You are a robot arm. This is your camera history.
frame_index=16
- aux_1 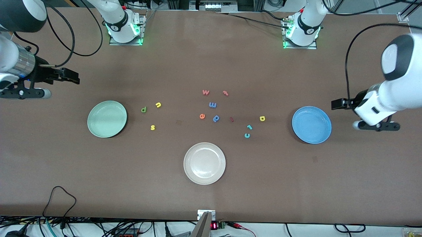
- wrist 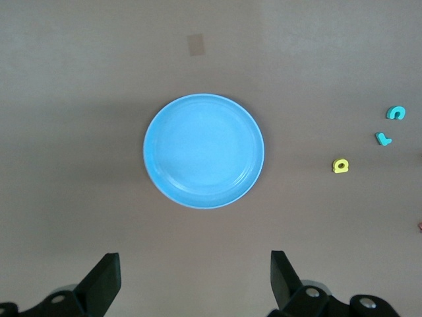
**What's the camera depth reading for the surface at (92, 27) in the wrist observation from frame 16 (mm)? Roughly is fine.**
Approx. 378 mm

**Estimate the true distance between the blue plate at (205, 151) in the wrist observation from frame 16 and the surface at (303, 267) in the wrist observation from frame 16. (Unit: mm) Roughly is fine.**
Approx. 320 mm

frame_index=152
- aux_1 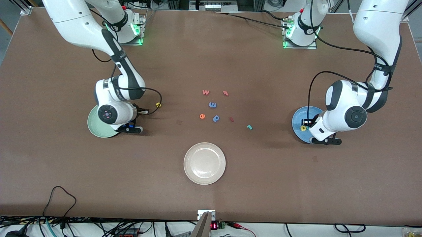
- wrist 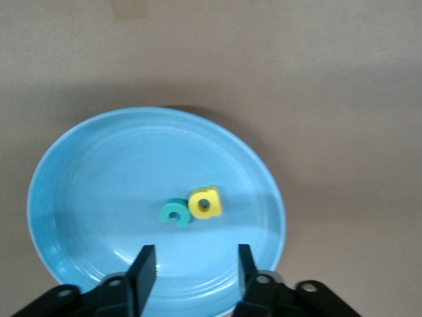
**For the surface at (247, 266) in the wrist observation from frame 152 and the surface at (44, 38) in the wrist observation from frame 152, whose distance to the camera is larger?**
The surface at (44, 38) in the wrist observation from frame 152

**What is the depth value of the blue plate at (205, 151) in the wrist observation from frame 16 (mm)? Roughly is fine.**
Approx. 439 mm

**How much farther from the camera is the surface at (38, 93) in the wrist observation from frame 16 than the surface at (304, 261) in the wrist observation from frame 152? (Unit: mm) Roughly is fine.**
171 mm

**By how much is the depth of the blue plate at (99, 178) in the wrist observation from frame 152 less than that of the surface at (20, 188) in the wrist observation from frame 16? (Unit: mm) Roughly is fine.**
257 mm

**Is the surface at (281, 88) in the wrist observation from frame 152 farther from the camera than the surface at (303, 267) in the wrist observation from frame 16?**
No

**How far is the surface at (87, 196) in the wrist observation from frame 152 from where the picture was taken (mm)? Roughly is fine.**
Approx. 210 mm

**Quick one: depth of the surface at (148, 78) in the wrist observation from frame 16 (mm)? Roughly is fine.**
Approx. 403 mm

